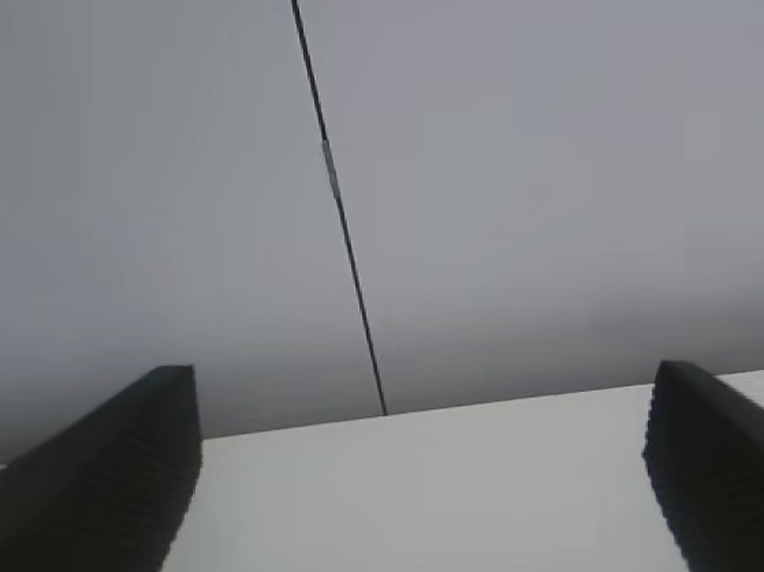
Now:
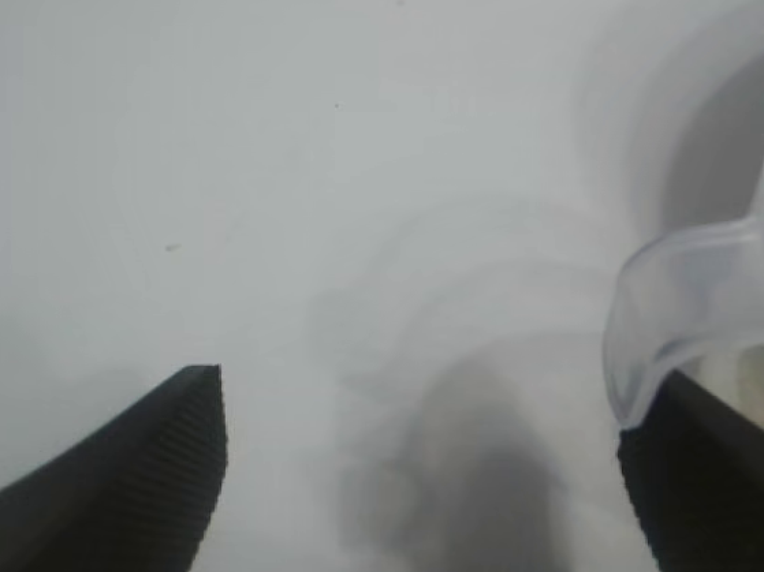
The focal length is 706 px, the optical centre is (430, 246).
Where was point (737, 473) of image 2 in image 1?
on the gripper
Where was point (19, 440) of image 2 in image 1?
out of view
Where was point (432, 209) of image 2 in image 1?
out of view
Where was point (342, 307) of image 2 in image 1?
out of view
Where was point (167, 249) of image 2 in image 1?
out of view
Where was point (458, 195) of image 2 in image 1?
out of view
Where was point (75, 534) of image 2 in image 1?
on the gripper
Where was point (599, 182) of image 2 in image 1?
out of view
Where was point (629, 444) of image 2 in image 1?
on the gripper
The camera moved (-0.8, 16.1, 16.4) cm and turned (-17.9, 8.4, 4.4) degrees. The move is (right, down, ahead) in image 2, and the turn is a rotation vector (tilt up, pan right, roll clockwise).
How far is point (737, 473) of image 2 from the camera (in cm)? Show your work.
In image 1: it moves with the camera, so can't triangulate
Depth by eye ≈ 8.5 cm
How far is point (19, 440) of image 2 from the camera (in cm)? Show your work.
In image 1: out of view, so can't triangulate
Depth by eye ≈ 17.5 cm
